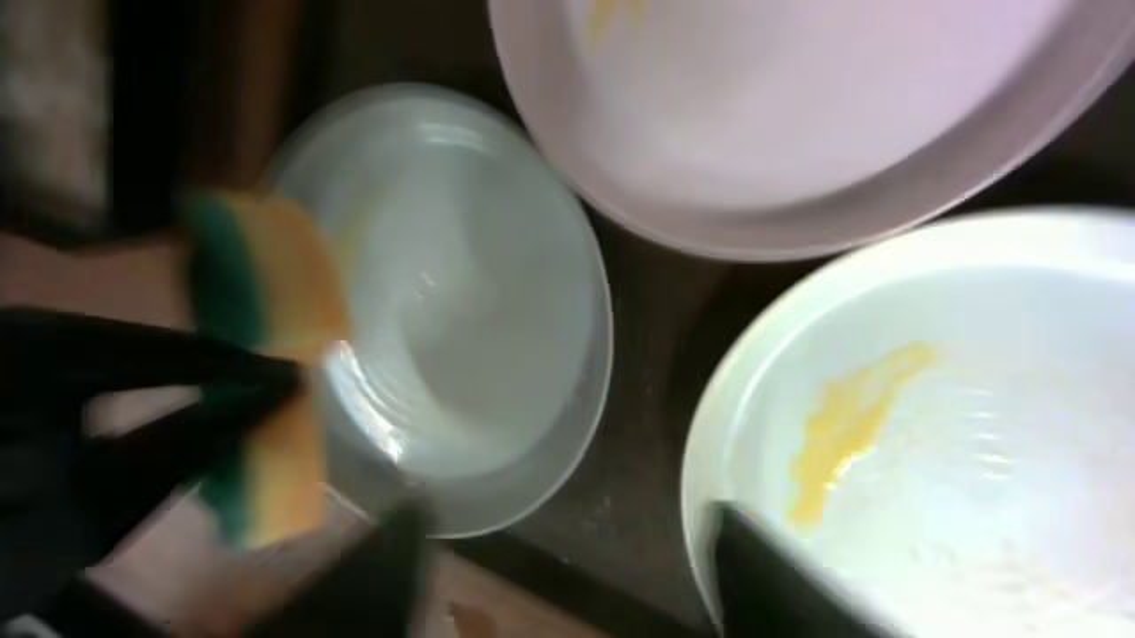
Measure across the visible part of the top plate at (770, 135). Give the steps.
Actual span ≈ 15.5 cm
Edge pixels: (531, 130), (1057, 130)
Span in pixels = 1057 - 531 = 526 px
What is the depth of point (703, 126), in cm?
20.5
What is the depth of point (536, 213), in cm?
23.7
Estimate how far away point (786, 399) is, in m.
0.201
